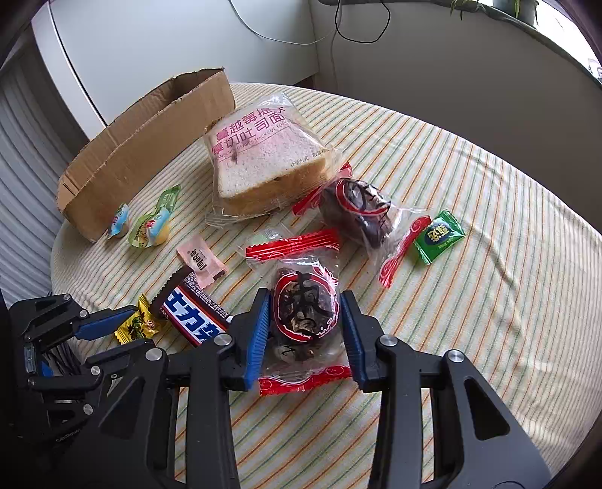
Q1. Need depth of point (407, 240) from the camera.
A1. 5.0 inches

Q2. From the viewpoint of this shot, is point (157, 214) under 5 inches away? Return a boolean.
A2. False

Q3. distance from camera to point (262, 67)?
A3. 18.5 inches

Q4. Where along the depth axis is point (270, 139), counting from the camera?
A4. 6.0 inches

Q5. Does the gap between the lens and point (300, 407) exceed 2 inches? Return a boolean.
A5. True

